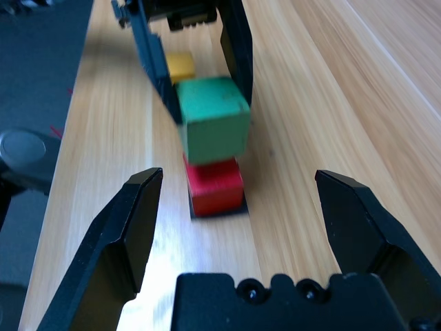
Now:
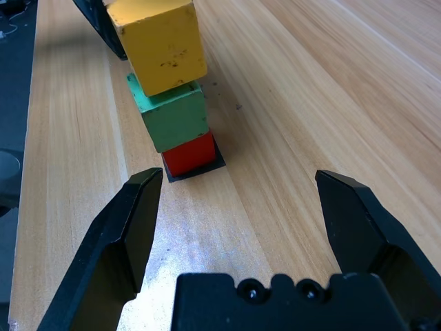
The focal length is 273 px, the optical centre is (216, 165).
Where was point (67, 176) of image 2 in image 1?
[95, 190]
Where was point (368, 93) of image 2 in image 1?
[403, 166]
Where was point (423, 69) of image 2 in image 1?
out of view
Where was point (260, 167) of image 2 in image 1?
[282, 224]
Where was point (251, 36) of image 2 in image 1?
[296, 76]
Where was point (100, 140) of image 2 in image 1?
[132, 159]
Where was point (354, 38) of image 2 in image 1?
[399, 102]
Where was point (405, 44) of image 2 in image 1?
out of view
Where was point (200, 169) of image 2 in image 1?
[223, 212]
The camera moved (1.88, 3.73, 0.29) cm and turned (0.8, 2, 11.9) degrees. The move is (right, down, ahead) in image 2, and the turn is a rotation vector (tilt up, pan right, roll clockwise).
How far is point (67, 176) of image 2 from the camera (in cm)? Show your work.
Same point in image 1: (95, 190)
Lens distortion: small
Without the rotation = (95, 190) rotated by (-0.8, -2, -11.9) degrees = (92, 220)
Disparity in y = 220 − 176 = 44 px
Pixels from centre = 220 − 165 = 55 px
Depth = (focal length × move down − pixels from centre × move ahead) ÷ disparity = (273 × 3.73 − 55 × 0.29) ÷ 44 = (1018.29 − 15.95) ÷ 44 = 1002.34 ÷ 44 = 22.8 cm
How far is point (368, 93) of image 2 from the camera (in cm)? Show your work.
Same point in image 1: (403, 166)
Lens distortion: small
Without the rotation = (403, 166) rotated by (-0.8, -2, -11.9) degrees = (386, 133)
Disparity in y = 133 − 93 = 40 px
Pixels from centre = 133 − 165 = -32 px
Depth = (focal length × move down − pixels from centre × move ahead) ÷ disparity = (273 × 3.73 − (-32) × 0.29) ÷ 40 = (1018.29 − (-9.28)) ÷ 40 = 1027.57 ÷ 40 = 25.7 cm
